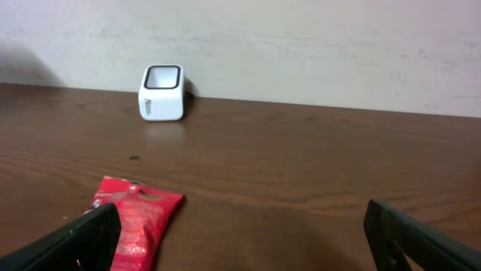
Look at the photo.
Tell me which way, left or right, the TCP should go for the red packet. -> Left.
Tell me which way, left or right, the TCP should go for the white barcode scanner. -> Left.
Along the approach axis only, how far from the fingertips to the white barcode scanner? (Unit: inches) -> 15.6 in.
